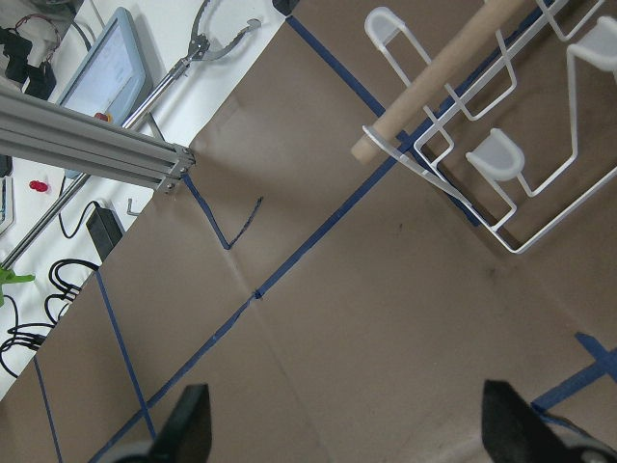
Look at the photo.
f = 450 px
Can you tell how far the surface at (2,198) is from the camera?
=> 112.6 cm
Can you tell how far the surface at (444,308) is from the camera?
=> 39.1 cm
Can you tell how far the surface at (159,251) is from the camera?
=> 63.0 cm
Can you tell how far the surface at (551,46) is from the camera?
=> 36.4 cm
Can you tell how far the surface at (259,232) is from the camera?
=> 52.6 cm
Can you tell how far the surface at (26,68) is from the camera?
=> 104.1 cm
